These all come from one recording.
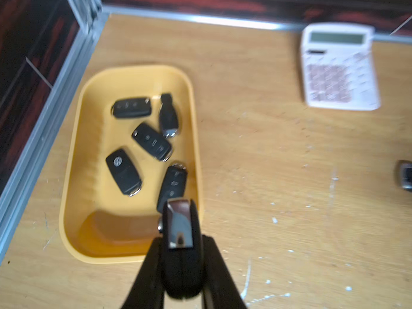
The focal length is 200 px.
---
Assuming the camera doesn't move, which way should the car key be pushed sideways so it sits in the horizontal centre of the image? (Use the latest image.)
right
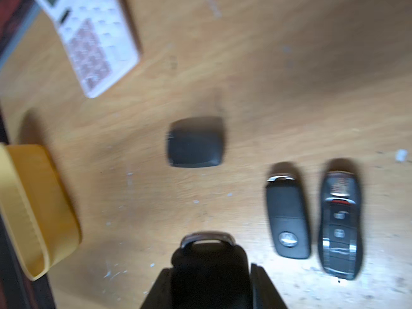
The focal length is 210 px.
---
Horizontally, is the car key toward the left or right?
right
